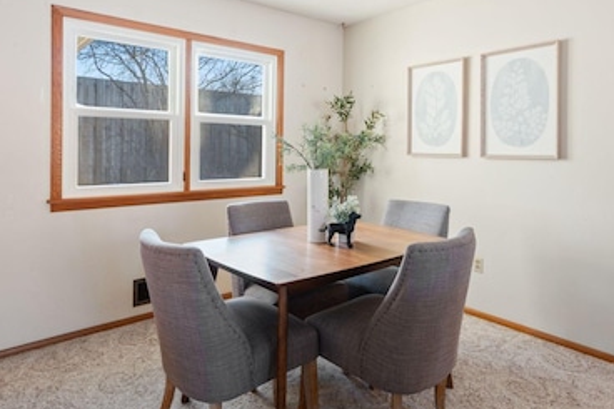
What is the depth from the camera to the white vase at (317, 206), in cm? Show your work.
Opposite edges: (317, 168), (317, 243)
Physical size across the view: about 39.0 cm
Apparent size = 243 - 168 = 75 px
Focal length: about 440 px
Depth = focal length * physical size / apparent size = 440 * 39.0 / 75 = 228.8 cm
